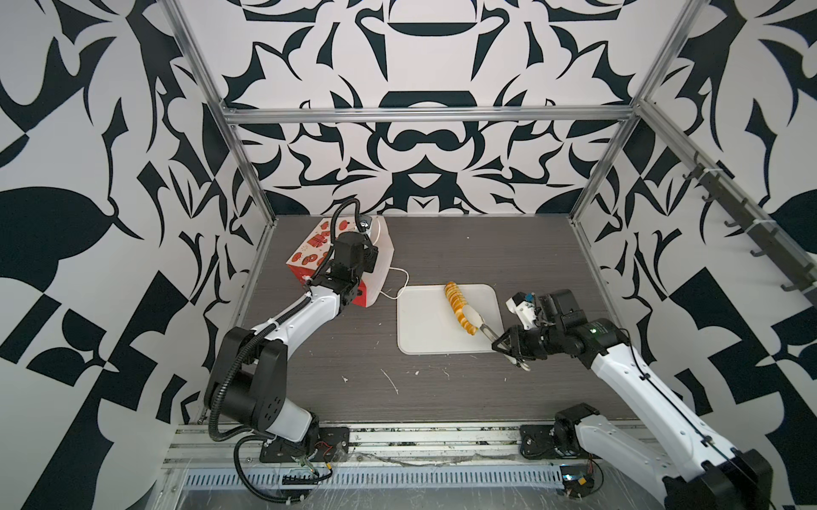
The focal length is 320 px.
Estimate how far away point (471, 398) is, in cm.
82.0
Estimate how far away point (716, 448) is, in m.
0.41
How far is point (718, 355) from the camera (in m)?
0.70
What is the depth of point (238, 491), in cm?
69.9
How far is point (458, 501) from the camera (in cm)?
68.6
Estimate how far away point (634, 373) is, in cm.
49.1
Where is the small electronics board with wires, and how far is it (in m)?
(578, 480), 0.711 m
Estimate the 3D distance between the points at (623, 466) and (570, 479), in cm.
24.3
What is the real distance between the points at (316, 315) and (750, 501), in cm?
65.5
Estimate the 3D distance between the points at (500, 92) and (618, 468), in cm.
90.9
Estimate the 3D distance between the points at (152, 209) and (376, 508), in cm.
80.7
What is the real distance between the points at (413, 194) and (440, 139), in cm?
23.5
